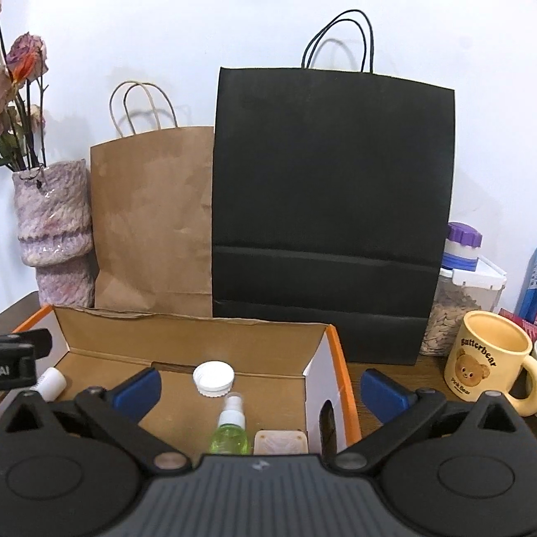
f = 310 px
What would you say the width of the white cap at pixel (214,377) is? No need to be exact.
roughly 4 centimetres
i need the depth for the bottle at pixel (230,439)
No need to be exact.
roughly 21 centimetres
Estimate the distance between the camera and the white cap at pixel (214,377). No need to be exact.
roughly 30 centimetres
